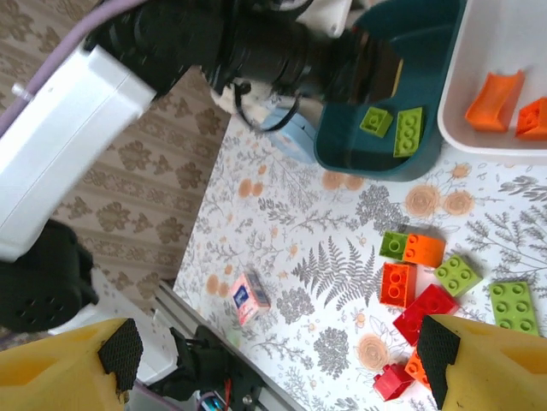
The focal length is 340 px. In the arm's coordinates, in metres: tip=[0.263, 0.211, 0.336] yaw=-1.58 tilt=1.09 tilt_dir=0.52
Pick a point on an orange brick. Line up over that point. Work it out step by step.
Orange brick: at (397, 291)
Where the gripper would land: (524, 345)
Error right in the image ≈ -0.105 m
Error up in the image ≈ 0.062 m
Image right, in the arm's axes = (cos(yaw), sin(yaw)) = (cos(-1.58), sin(-1.58)) = (-0.009, -1.000)
Image up, in the arm's axes = (-sin(yaw), cos(yaw)) = (1.000, -0.009)
Move = error right × image right + error up × image up = -0.105 × (-0.009, -1.000) + 0.062 × (1.000, -0.009) = (0.063, 0.104) m
Target = tip + move = (0.263, 0.211) + (0.063, 0.104) = (0.326, 0.315) m
Length of the move = √(0.063² + 0.104²) = 0.122 m
Lined up already (within 0.02 m)? 0.122 ≥ 0.02, so no
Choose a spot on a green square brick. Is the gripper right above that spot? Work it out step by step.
Green square brick: at (455, 274)
Where the gripper would land: (524, 345)
Error right in the image ≈ -0.039 m
Error up in the image ≈ 0.069 m
Image right, in the arm's axes = (cos(yaw), sin(yaw)) = (cos(-1.58), sin(-1.58)) = (-0.009, -1.000)
Image up, in the arm's axes = (-sin(yaw), cos(yaw)) = (1.000, -0.009)
Move = error right × image right + error up × image up = -0.039 × (-0.009, -1.000) + 0.069 × (1.000, -0.009) = (0.069, 0.038) m
Target = tip + move = (0.263, 0.211) + (0.069, 0.038) = (0.332, 0.249) m
Length of the move = √(0.069² + 0.038²) = 0.079 m
Lined up (within 0.02 m)? 0.079 ≥ 0.02, so no
